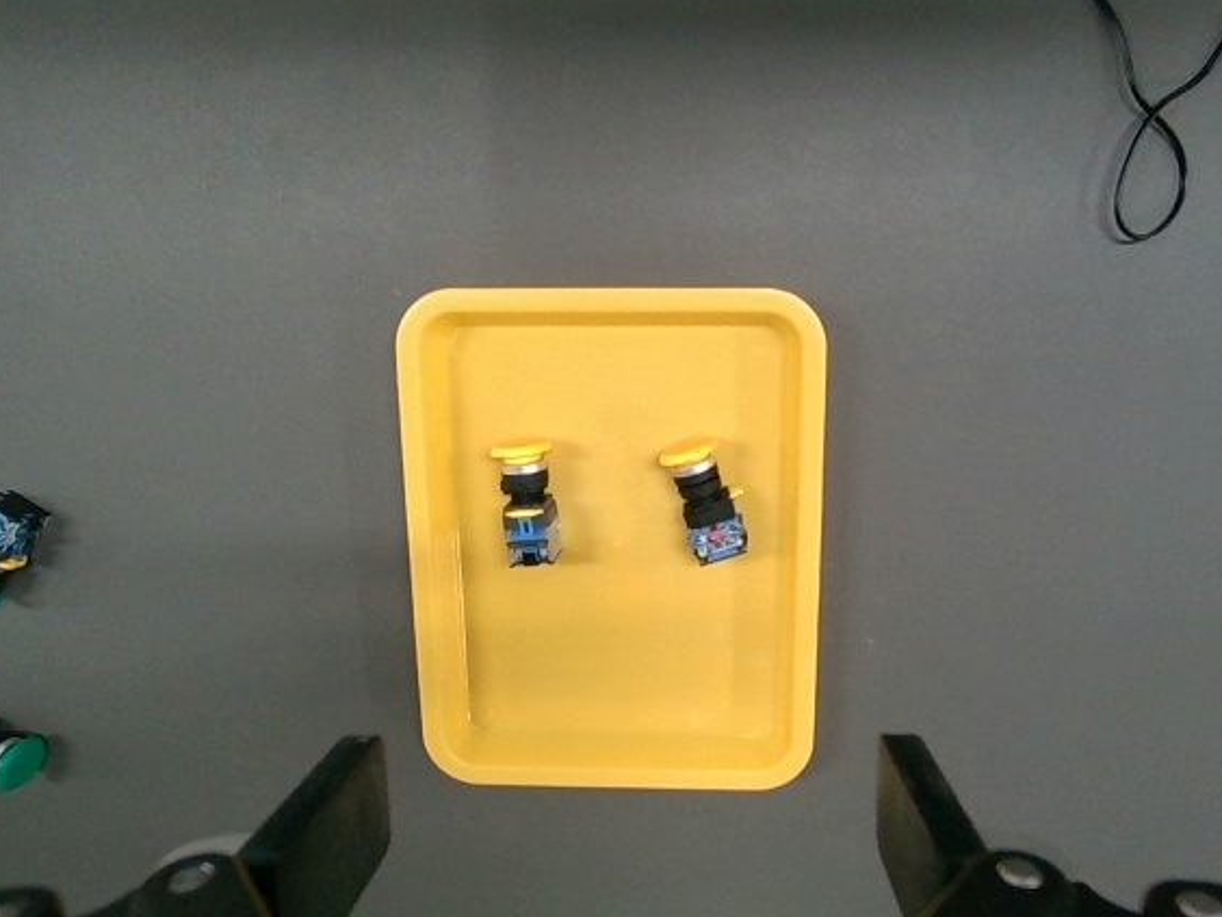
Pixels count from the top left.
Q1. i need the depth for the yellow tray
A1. 58.5 cm

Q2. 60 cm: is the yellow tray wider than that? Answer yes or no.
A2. No

